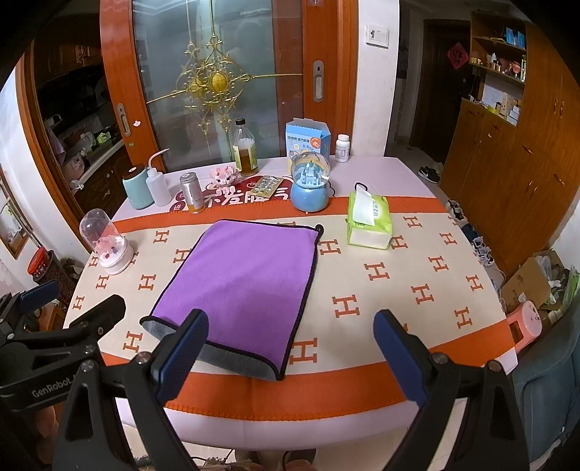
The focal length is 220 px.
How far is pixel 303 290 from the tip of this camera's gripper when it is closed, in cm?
29.3

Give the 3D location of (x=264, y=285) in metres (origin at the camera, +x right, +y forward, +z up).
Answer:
(-0.053, 0.427, -0.071)

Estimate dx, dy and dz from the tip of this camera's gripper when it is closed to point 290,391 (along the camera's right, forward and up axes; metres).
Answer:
(-0.001, 0.169, -0.189)

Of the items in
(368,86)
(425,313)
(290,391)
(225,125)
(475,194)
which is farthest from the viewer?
(475,194)

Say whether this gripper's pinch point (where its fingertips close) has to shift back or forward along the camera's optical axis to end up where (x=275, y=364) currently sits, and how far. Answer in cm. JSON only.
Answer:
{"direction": "forward", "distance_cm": 19.7}

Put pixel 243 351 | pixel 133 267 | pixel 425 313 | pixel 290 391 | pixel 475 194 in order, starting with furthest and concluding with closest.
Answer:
pixel 475 194
pixel 133 267
pixel 425 313
pixel 243 351
pixel 290 391

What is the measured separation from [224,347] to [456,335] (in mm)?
445

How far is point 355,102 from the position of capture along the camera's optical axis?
2.179 feet

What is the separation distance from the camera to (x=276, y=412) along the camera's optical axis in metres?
0.274

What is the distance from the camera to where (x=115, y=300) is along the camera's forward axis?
113 mm

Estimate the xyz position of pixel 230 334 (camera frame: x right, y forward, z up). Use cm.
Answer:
(-10.7, 36.1, -15.1)

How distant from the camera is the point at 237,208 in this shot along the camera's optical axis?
1.965 ft

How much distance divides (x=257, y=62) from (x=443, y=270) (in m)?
0.864

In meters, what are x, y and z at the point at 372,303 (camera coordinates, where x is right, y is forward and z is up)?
(0.156, 0.397, -0.105)

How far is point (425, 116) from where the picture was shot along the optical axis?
2.355m

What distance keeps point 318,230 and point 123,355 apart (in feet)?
1.726

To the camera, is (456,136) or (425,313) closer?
(425,313)

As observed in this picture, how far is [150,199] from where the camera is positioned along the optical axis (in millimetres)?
635

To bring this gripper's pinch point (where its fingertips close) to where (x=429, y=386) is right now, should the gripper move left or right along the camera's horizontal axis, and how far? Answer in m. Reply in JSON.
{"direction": "right", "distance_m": 0.052}

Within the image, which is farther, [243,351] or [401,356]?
[243,351]

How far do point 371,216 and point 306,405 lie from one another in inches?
15.70

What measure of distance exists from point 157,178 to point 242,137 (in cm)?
29.7

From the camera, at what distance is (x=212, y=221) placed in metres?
0.568

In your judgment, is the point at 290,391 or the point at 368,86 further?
the point at 368,86

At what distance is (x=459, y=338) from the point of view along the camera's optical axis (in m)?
0.323

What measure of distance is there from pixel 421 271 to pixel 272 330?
0.347m

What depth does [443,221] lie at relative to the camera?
551 millimetres
